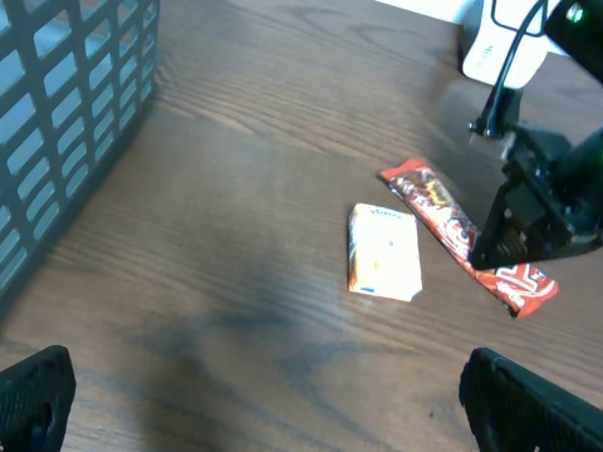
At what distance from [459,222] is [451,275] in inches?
2.00

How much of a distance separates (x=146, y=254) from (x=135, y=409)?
0.359 ft

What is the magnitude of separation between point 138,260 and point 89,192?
6.9cm

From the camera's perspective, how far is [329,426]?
273 millimetres

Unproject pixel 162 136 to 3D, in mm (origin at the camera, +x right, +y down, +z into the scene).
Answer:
(-127, -82, 363)

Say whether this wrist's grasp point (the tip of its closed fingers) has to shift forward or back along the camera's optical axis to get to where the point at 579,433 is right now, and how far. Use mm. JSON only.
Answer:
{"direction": "back", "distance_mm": 28}

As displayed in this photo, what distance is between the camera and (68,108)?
0.700 ft

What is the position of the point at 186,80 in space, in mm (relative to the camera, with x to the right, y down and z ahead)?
(-118, -149, 410)

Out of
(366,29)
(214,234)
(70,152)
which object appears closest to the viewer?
(70,152)

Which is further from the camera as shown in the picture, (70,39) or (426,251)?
(426,251)

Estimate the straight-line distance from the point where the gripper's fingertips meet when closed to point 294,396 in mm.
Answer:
199

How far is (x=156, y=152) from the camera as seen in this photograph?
352mm

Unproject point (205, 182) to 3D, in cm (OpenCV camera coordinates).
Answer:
(-8.4, -3.8, 34.9)

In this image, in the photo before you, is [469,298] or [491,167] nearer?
[469,298]

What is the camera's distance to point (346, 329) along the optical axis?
0.312 metres

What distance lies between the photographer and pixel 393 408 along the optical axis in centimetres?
29.1

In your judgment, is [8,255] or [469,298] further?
[469,298]

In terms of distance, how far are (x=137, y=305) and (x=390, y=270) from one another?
0.624 feet

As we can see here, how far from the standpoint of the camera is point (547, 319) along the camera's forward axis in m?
0.367

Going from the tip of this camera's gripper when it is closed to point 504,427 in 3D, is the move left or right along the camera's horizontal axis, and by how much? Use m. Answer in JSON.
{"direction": "right", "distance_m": 0.050}

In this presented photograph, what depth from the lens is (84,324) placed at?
0.859 ft

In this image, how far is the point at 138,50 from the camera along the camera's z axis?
274 millimetres

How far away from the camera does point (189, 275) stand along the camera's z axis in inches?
11.83

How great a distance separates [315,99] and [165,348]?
300mm

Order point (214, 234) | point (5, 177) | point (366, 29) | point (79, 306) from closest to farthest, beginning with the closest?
point (5, 177)
point (79, 306)
point (214, 234)
point (366, 29)

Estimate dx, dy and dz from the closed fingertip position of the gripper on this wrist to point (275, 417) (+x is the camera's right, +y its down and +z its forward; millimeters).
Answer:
(-8, 92, 171)

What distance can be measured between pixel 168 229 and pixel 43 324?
0.110 meters
